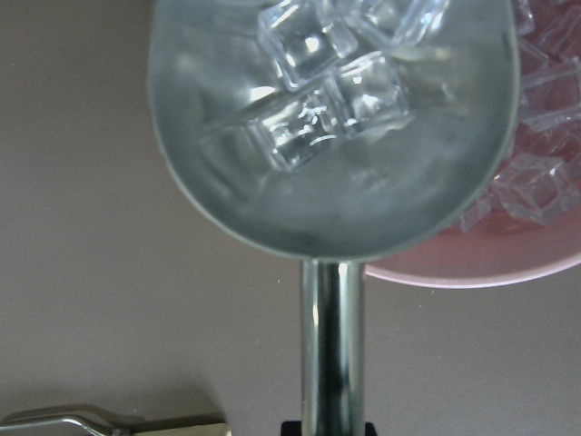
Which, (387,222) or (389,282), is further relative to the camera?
(389,282)

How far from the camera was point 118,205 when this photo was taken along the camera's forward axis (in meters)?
0.254

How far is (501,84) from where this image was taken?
10.3 centimetres

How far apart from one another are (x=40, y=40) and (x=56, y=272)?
0.141 meters

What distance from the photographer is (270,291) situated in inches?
9.82

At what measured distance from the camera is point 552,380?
0.787 ft

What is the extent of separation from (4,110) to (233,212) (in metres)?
0.230

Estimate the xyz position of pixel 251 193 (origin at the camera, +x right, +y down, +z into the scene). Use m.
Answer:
(-0.010, -0.006, 0.107)

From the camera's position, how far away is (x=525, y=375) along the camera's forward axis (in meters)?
0.241

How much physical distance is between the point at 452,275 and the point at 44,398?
25.8 centimetres

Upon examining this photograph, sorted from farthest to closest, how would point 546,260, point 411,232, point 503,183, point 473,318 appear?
point 473,318 → point 503,183 → point 546,260 → point 411,232

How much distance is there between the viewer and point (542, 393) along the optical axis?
0.789ft

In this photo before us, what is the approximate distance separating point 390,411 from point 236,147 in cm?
20.4

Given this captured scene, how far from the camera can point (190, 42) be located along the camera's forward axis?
0.113 meters

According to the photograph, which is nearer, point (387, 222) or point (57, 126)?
point (387, 222)

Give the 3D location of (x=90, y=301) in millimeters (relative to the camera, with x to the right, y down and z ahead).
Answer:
(-124, 52, 258)

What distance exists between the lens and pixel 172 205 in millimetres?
251

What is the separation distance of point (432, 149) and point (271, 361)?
0.184m

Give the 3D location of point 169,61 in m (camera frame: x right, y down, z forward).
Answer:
(-0.032, -0.041, 0.111)

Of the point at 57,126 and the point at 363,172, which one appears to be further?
the point at 57,126

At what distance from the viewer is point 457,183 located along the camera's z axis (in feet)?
0.336

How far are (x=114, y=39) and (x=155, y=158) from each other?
0.244 ft

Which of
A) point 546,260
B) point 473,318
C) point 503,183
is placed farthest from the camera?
point 473,318
